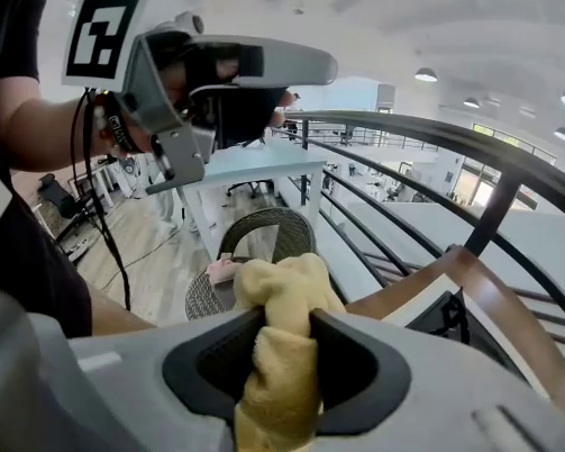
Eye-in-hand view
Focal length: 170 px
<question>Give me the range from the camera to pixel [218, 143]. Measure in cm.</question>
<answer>Maybe 15.7 cm.</answer>
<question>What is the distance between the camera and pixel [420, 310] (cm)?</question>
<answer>Somewhere near 14.7 cm.</answer>
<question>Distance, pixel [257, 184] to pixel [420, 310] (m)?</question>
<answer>Close to 2.579 m.</answer>
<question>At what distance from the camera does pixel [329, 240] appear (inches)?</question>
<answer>That's 50.5 in.</answer>
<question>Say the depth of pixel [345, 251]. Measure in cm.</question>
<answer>It's about 117.2 cm away.</answer>
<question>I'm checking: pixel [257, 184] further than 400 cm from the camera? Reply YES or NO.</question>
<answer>NO</answer>
